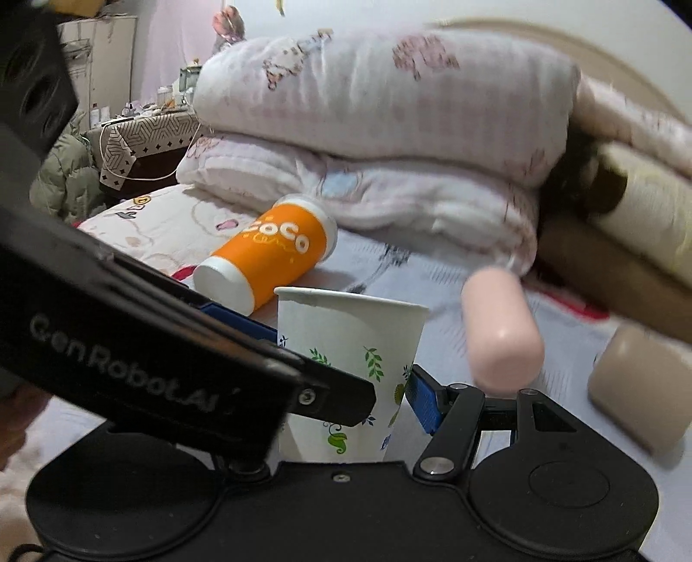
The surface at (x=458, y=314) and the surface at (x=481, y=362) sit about 4 inches from each other.
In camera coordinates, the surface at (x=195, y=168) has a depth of 20 inches.
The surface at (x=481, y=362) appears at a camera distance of 8 inches.
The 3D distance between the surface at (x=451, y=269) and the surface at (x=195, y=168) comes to 18 inches.
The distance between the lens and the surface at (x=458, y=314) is 12 inches.
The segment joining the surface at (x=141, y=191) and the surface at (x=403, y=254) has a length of 40 inches.
